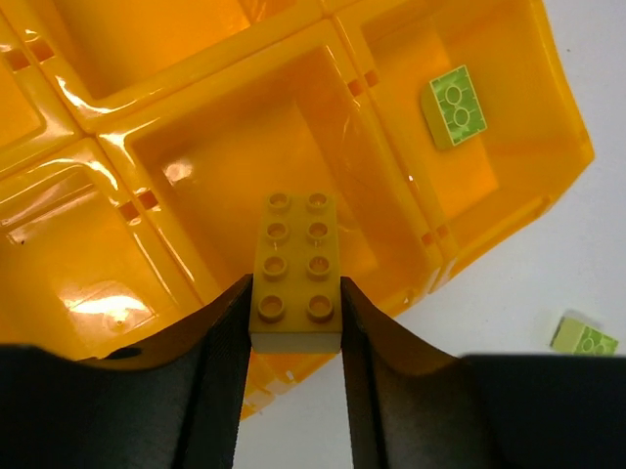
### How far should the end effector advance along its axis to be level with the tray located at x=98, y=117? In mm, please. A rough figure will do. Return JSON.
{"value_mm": 57}

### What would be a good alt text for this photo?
A dark gripper holds a yellowish toy brick over an orange compartment tray, with small light green bricks nearby.

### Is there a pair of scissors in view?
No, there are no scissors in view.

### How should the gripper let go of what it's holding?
Lower it into a compartment, then open.

